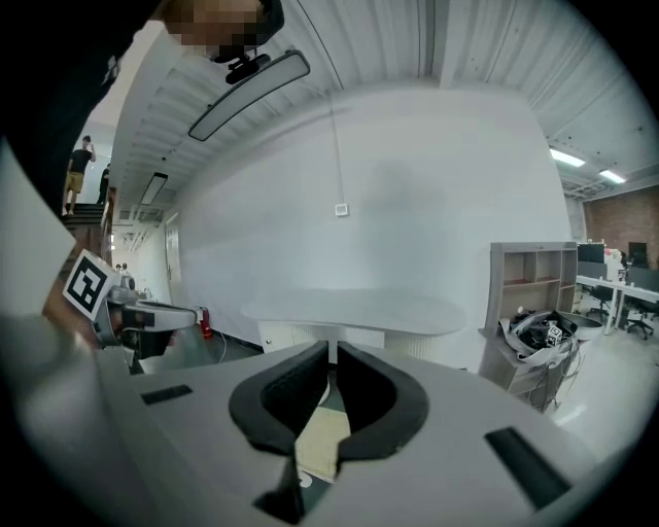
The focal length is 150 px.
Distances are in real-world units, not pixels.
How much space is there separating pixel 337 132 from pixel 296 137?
386 mm

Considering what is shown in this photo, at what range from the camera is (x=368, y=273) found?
1.019 metres

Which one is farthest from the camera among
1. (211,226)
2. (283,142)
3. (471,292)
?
(211,226)

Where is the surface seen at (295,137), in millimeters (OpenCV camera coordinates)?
(-313, -1093, 1142)

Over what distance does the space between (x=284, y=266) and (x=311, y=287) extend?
11.56 inches

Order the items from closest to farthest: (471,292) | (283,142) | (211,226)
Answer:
(471,292) → (283,142) → (211,226)

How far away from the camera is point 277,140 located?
1.210m

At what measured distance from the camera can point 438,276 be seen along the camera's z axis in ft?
2.814

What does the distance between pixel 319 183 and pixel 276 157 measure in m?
0.559

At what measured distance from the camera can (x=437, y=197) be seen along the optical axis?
0.821 m

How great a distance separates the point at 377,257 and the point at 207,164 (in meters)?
2.570

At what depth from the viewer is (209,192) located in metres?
1.633

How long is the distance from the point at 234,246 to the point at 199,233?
0.887 meters

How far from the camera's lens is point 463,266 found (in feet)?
2.602

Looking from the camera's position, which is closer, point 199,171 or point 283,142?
point 283,142

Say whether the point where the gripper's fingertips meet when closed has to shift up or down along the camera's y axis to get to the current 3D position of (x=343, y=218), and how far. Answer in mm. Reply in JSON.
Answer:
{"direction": "up", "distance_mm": 347}

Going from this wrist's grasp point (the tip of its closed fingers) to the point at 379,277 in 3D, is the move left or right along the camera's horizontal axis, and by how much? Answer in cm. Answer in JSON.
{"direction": "right", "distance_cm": 32.8}

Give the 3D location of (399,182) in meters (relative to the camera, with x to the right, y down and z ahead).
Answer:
(0.443, -0.509, 0.898)

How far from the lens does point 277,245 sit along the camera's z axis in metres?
1.267

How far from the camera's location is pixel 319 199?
1.102m

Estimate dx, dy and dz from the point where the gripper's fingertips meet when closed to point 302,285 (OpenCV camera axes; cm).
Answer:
(-21.8, 14.2, 110.4)

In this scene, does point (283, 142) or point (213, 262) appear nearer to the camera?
point (283, 142)

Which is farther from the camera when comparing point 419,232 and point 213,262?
point 213,262

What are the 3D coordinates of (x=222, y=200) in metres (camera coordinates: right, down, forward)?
(-1.246, -0.707, 1.525)

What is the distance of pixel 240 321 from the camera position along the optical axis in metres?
1.561

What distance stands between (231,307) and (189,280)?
1.191 meters

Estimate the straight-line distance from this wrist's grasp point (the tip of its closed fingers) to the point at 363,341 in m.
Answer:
0.896
